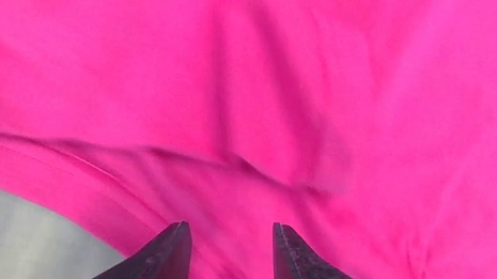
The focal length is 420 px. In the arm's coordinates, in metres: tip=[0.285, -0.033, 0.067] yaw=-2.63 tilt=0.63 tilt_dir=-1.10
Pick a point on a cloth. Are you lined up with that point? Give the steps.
Cloth: at (368, 86)
Where the gripper would land if lowered vertically: (231, 190)
Error right in the picture ≈ 0.065 m
Error up in the picture ≈ 0.048 m
Picture right, in the arm's axes = (cos(yaw), sin(yaw)) = (cos(-2.63), sin(-2.63)) = (-0.872, -0.490)
Picture up, in the arm's axes = (-sin(yaw), cos(yaw)) = (0.490, -0.872)
Move = error right · picture right + error up · picture up = 0.065 · (-0.872, -0.490) + 0.048 · (0.490, -0.872) = (-0.033, -0.074) m
Goal = tip + move = (0.285, -0.033) + (-0.033, -0.074) = (0.252, -0.107) m
Length of the move = √((-0.033)² + (-0.074)²) = 0.081 m
Lined up (within 0.02 m)? 0.081 ≥ 0.02, so no
